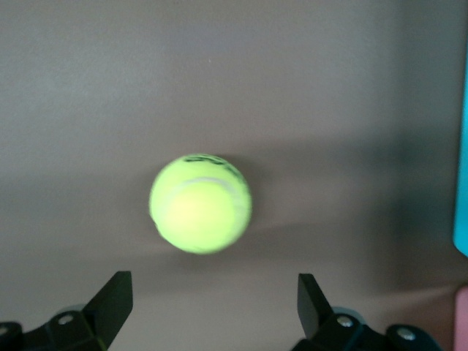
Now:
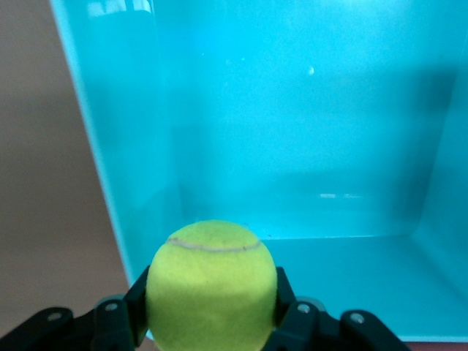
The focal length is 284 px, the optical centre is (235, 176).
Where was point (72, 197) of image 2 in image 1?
[329, 192]
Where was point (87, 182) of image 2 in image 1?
[352, 171]
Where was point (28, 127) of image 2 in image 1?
[302, 108]
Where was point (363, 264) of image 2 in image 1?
out of view
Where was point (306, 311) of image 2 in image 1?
on the gripper
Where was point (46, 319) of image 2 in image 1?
on the gripper
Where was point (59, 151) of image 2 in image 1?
[330, 134]
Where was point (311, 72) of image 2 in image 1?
out of view
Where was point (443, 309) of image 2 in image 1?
out of view
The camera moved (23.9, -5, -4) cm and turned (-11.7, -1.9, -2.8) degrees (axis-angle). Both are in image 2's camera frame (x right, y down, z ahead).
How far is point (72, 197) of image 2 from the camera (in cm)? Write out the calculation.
Match in image 1: (329, 192)
Lens distortion: small
Corrected for the turn = (329, 192) rotated by (11.7, 1.9, 2.8) degrees = (341, 138)
Disparity in x = 341 − 72 = 269 px
Pixels from centre = 341 − 235 = 106 px
Depth = (focal length × move right − pixels from centre × move ahead) / disparity = (284 × 23.9 − 106 × (-4)) / 269 = (6787.6 − (-424)) / 269 = 7211.6 / 269 = 26.8 cm
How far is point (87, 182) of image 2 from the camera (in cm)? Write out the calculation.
Match in image 1: (352, 171)
Lens distortion: small
Corrected for the turn = (352, 171) rotated by (11.7, 1.9, 2.8) degrees = (368, 118)
Disparity in x = 368 − 87 = 281 px
Pixels from centre = 368 − 235 = 133 px
Depth = (focal length × move right − pixels from centre × move ahead) / disparity = (284 × 23.9 − 133 × (-4)) / 281 = (6787.6 − (-532)) / 281 = 7319.6 / 281 = 26.0 cm
